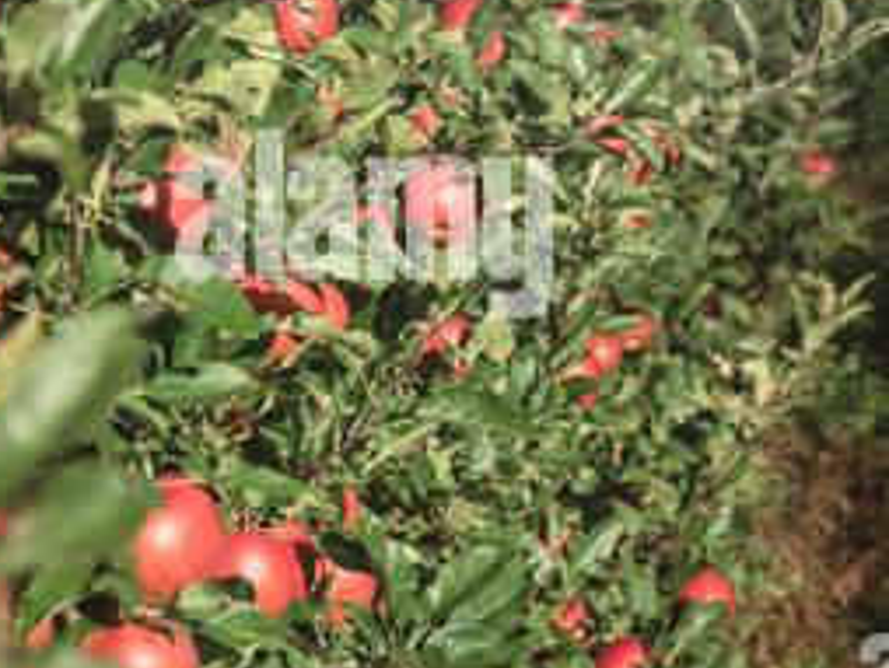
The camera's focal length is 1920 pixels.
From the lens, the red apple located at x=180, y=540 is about 3.8 feet away.
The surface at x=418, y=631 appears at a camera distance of 4.5 feet.
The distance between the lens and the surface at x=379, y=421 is 4.7 feet.
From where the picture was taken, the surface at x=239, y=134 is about 4.2 feet away.
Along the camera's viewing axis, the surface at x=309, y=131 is 4.4 feet out.
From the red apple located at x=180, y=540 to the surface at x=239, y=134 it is 0.9 feet.
